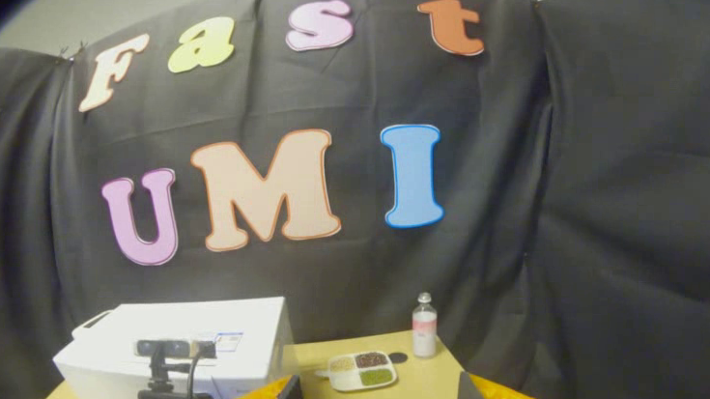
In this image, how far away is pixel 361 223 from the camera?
2.689ft

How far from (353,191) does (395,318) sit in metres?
0.430

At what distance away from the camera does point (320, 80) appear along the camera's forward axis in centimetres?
80.5

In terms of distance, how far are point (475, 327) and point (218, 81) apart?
1164 mm

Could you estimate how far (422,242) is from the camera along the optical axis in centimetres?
84.4

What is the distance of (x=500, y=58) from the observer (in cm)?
82.0

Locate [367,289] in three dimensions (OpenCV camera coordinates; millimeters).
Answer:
(34, 283, 828)

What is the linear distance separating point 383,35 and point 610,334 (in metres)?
1.126

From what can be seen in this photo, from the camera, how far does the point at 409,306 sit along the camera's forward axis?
0.832 metres

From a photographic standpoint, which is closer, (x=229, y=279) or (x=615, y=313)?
(x=615, y=313)

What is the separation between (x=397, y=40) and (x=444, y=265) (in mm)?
776

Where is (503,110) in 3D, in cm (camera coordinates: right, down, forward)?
(43.2, -32.1, 82.0)

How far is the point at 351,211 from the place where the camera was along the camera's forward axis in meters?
0.816

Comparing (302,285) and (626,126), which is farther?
(302,285)

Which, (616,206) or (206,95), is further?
(206,95)

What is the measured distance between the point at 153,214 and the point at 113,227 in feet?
0.583

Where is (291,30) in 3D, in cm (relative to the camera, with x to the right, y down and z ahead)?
(-20.0, -59.4, 79.9)

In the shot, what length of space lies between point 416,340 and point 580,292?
1.562 ft

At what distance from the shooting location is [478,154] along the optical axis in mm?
837

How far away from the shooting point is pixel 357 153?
0.812 meters

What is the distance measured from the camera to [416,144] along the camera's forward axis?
2.701ft
